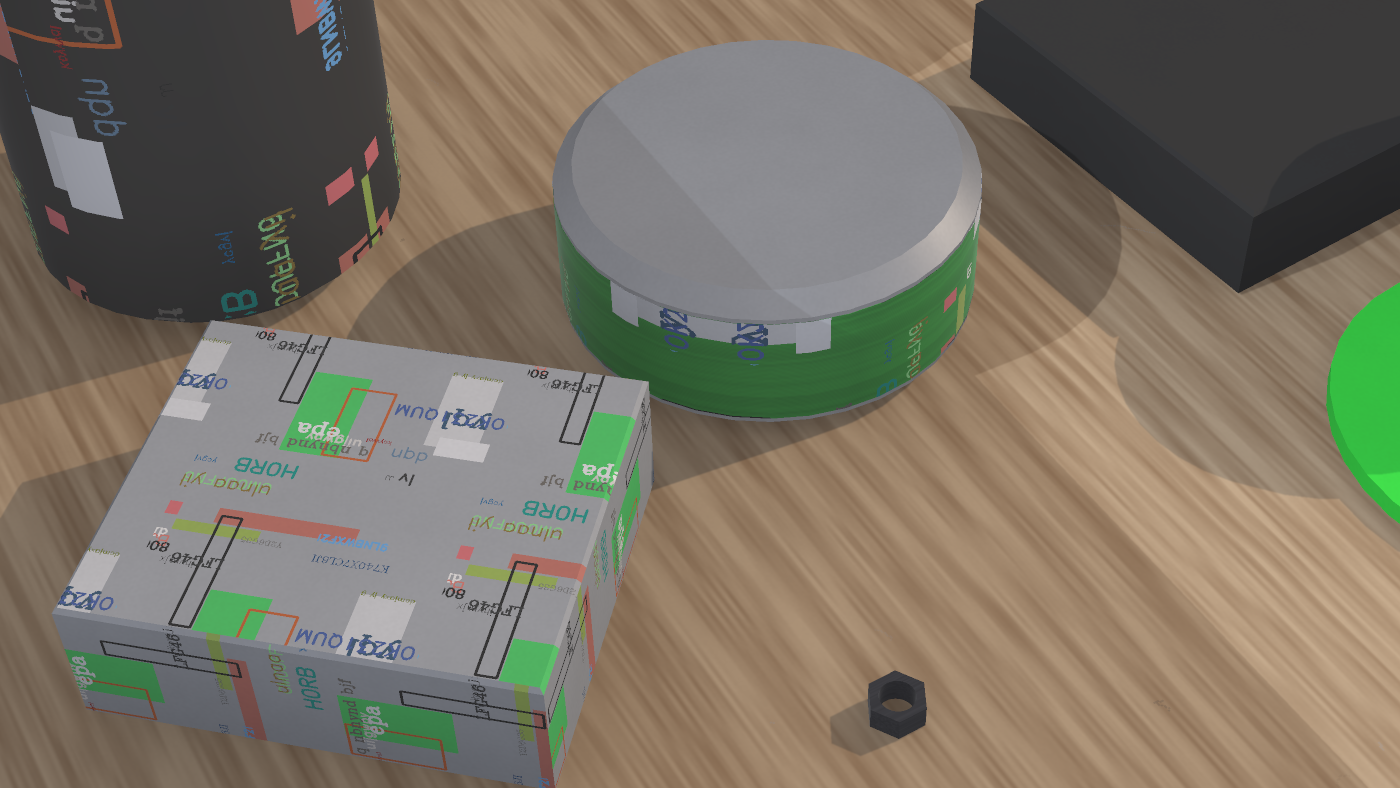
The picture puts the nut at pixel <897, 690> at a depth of 15 in.
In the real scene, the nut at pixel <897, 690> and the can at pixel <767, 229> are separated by 4 in, point to point.
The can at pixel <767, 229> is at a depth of 17 in.
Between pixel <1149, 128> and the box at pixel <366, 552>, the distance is 7 in.
